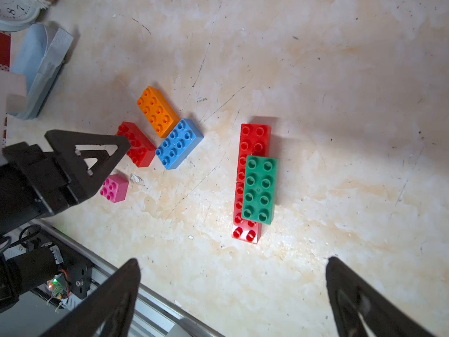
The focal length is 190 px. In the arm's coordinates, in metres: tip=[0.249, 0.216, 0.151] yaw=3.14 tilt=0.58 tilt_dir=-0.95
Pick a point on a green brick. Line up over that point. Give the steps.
Green brick: at (259, 189)
Spot straight below the gripper: (269, 215)
Offset right in the image: about -0.010 m
Offset up in the image: about 0.025 m
Image right, in the arm's axes = (cos(yaw), sin(yaw)) = (cos(3.14), sin(3.14)) = (-1.000, 0.002)
Image up, in the arm's axes = (-sin(yaw), cos(yaw)) = (-0.002, -1.000)
Move = offset right * image right + offset up * image up = -0.010 * (-1.000, 0.002) + 0.025 * (-0.002, -1.000) = (0.010, -0.025) m
Target = tip + move = (0.249, 0.216) + (0.010, -0.025) = (0.259, 0.191) m
Distance to move = sqrt(0.010^2 + (-0.025)^2) = 0.027 m
Lined up before moving (within 0.02 m)? 0.027 >= 0.02, so no
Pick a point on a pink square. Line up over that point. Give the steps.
Pink square: at (113, 188)
Spot straight below the gripper: (269, 215)
Offset right in the image: about -0.246 m
Offset up in the image: about 0.012 m
Image right, in the arm's axes = (cos(yaw), sin(yaw)) = (cos(3.14), sin(3.14)) = (-1.000, 0.002)
Image up, in the arm's axes = (-sin(yaw), cos(yaw)) = (-0.002, -1.000)
Move = offset right * image right + offset up * image up = -0.246 * (-1.000, 0.002) + 0.012 * (-0.002, -1.000) = (0.246, -0.012) m
Target = tip + move = (0.249, 0.216) + (0.246, -0.012) = (0.495, 0.204) m
Distance to move = sqrt(0.246^2 + (-0.012)^2) = 0.246 m
Lined up before moving (within 0.02 m)? 0.246 >= 0.02, so no
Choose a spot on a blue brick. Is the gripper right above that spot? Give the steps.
Blue brick: at (179, 142)
Spot straight below the gripper: (269, 215)
Offset right in the image: about -0.121 m
Offset up in the image: about 0.074 m
Image right, in the arm's axes = (cos(yaw), sin(yaw)) = (cos(3.14), sin(3.14)) = (-1.000, 0.002)
Image up, in the arm's axes = (-sin(yaw), cos(yaw)) = (-0.002, -1.000)
Move = offset right * image right + offset up * image up = -0.121 * (-1.000, 0.002) + 0.074 * (-0.002, -1.000) = (0.121, -0.074) m
Target = tip + move = (0.249, 0.216) + (0.121, -0.074) = (0.370, 0.142) m
Distance to move = sqrt(0.121^2 + (-0.074)^2) = 0.142 m
Lined up (within 0.02 m)? 0.142 >= 0.02, so no
